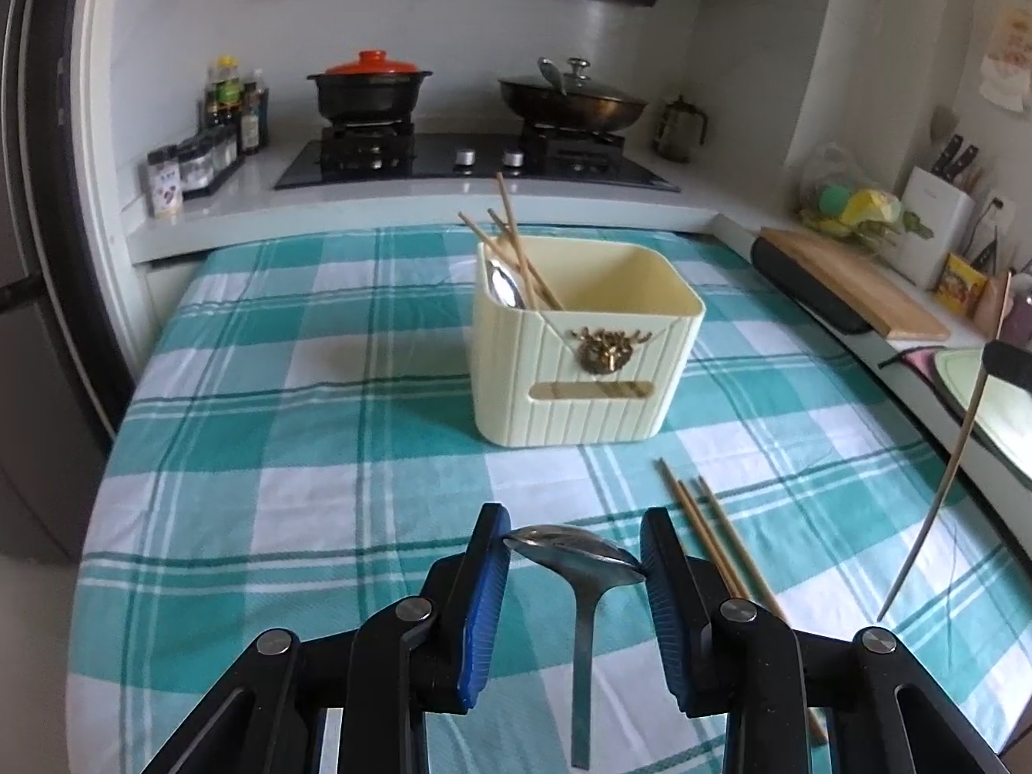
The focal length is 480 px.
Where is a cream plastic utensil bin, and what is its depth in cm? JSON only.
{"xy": [539, 387], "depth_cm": 33.9}
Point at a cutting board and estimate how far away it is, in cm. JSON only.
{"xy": [835, 266], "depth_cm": 66.6}
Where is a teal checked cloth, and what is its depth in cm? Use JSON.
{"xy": [299, 457], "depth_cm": 32.0}
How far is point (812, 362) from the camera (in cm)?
56.2
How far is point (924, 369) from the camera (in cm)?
48.3
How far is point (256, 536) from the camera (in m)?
0.262
